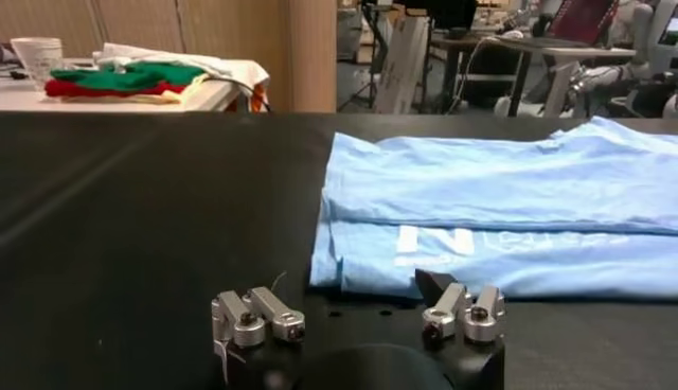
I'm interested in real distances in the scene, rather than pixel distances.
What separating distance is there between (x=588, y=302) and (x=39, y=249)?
40.0 cm

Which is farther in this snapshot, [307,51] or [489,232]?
[307,51]

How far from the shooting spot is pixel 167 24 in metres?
1.519

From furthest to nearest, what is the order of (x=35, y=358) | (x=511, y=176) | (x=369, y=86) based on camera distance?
1. (x=369, y=86)
2. (x=511, y=176)
3. (x=35, y=358)

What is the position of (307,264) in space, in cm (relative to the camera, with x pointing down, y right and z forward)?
(5.0, -2.4, 25.8)

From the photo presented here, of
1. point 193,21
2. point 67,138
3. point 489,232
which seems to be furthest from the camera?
point 193,21

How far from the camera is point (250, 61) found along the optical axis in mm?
1071

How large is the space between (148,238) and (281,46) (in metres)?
1.686

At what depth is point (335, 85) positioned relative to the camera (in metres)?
1.453

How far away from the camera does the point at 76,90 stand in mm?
608

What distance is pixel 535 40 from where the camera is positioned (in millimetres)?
1675

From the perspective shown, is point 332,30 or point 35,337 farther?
point 332,30

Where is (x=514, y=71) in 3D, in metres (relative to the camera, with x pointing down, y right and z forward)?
(-1.293, 1.814, 3.584)

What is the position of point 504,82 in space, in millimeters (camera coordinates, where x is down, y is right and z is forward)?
(-1199, 1738, 3635)

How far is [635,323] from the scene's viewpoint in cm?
21.5

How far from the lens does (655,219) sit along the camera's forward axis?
1.008 feet

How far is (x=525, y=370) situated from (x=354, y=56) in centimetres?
580.0

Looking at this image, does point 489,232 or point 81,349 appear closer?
point 81,349

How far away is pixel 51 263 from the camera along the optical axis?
252 mm

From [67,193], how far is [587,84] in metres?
2.209

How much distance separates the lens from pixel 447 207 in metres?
0.320

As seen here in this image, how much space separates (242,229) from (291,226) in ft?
0.137

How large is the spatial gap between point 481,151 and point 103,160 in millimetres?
457
